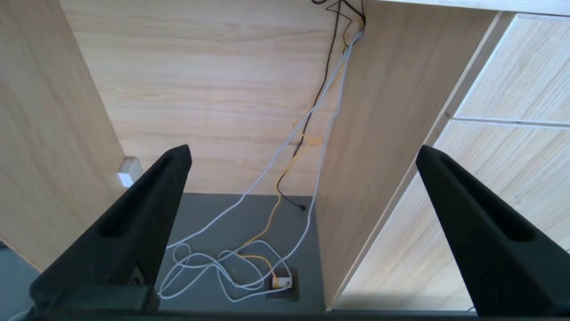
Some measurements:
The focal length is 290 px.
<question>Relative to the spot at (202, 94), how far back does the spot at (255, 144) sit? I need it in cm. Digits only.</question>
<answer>14.3</answer>
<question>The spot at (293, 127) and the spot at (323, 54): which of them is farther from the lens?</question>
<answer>spot at (293, 127)</answer>
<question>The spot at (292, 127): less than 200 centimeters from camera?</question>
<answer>Yep</answer>
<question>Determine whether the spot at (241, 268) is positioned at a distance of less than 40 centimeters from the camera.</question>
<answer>Nope</answer>
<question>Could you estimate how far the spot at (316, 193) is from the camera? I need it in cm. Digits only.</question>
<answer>120.5</answer>
